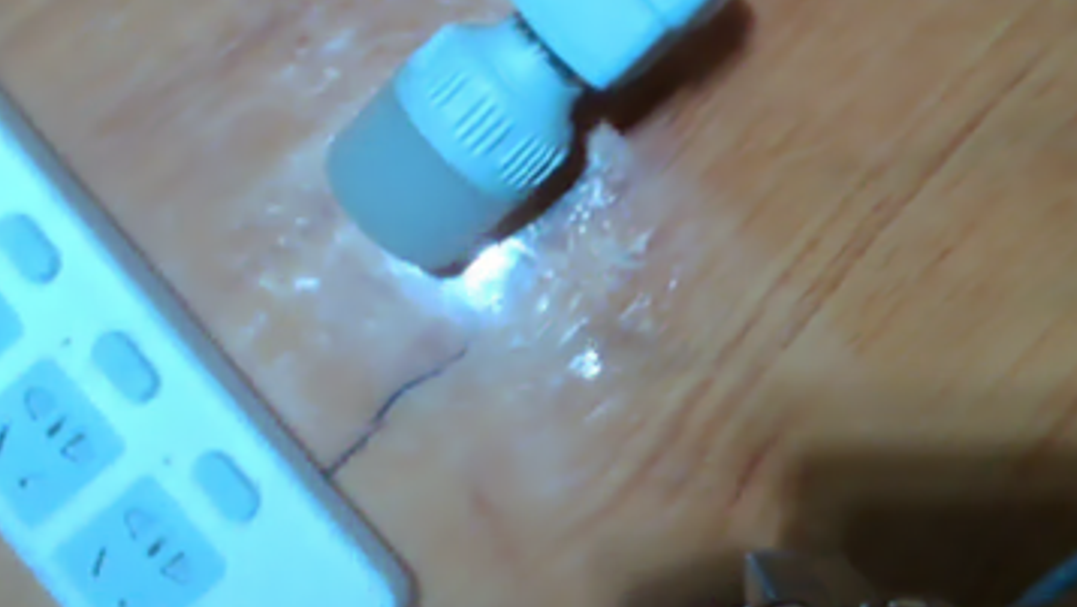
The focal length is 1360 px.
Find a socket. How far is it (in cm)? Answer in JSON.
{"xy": [40, 439], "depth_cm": 37.0}
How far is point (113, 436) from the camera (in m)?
0.370
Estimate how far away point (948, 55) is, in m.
0.401
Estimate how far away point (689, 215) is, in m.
0.401
